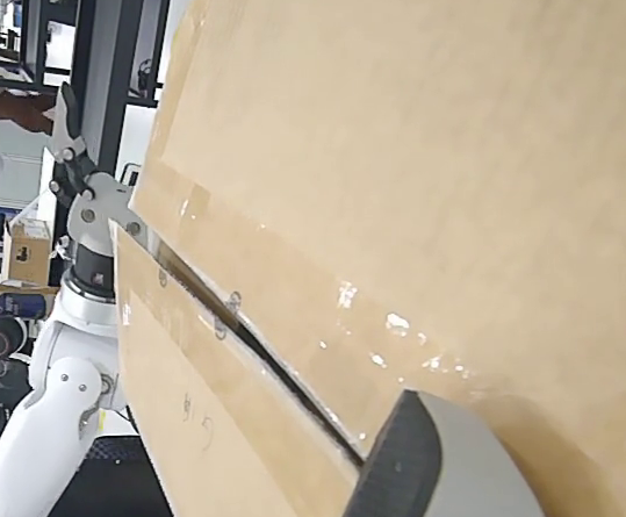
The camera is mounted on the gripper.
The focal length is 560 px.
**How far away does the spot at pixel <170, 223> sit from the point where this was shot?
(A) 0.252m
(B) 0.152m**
(A) 0.252m

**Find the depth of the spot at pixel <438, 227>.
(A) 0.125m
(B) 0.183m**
(A) 0.125m

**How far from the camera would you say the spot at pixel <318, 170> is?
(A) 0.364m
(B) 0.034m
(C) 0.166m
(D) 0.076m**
(C) 0.166m

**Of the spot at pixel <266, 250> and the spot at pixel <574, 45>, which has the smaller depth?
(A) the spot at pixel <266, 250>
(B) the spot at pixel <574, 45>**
(B) the spot at pixel <574, 45>

